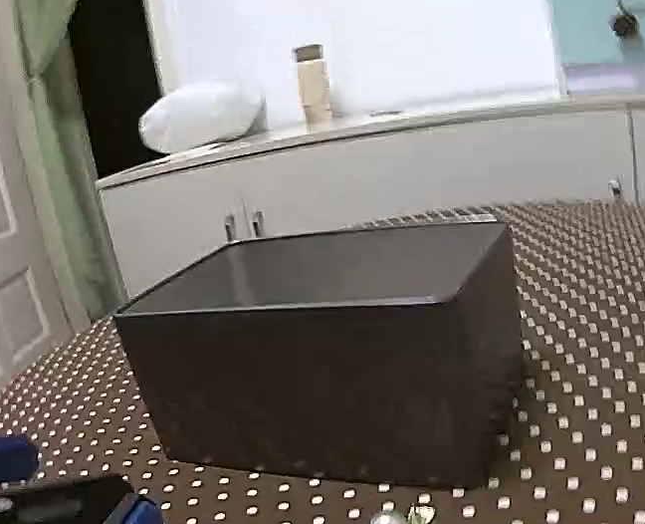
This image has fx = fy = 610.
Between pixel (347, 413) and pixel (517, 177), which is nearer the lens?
pixel (347, 413)

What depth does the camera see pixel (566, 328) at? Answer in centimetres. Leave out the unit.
28.4

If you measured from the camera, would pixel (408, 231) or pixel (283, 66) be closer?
pixel (408, 231)

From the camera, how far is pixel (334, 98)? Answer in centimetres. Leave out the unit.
156.9

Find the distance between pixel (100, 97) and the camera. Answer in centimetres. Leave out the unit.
237.3

